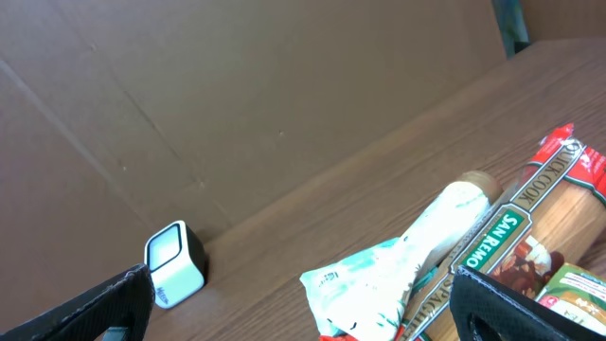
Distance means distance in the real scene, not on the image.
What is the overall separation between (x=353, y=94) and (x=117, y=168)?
478 mm

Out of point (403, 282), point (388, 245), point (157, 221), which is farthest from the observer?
point (157, 221)

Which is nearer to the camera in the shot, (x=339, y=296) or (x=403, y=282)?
(x=403, y=282)

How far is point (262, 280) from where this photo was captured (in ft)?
1.444

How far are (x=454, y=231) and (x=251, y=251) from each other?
348 mm

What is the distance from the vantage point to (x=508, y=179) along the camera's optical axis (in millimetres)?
346

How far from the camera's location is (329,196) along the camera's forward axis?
1.763 ft

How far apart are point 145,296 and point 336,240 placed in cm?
35.2

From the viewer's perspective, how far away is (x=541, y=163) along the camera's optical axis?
266 mm

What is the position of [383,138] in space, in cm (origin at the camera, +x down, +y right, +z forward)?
(-6.1, 16.4, 61.0)

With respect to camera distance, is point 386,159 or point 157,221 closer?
point 386,159

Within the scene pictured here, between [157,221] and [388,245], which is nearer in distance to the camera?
[388,245]

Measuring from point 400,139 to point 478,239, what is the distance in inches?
13.86

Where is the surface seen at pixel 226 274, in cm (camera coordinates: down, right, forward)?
(17.3, -12.1, 50.7)

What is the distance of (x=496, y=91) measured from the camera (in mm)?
523

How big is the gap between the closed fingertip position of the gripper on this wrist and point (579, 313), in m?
0.181

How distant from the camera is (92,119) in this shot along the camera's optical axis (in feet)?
1.830

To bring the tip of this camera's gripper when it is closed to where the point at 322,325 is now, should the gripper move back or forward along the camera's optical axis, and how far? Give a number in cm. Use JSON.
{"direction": "forward", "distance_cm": 17.9}

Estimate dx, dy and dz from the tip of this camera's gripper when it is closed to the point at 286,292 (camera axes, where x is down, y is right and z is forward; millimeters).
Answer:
(123, -17, 299)

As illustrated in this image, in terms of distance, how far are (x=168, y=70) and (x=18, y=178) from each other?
14.14 inches

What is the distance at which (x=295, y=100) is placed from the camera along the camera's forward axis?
1.918ft

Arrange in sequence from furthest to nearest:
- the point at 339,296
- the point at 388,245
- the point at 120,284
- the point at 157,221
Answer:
1. the point at 157,221
2. the point at 388,245
3. the point at 339,296
4. the point at 120,284

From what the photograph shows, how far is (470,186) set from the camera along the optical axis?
0.302 m

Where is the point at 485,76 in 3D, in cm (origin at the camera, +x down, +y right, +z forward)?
(-18.2, 36.2, 59.6)

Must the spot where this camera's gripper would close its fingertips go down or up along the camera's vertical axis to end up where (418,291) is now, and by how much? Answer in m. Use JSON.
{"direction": "down", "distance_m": 0.060}

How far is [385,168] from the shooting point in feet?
1.689

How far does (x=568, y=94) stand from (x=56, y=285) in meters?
0.997
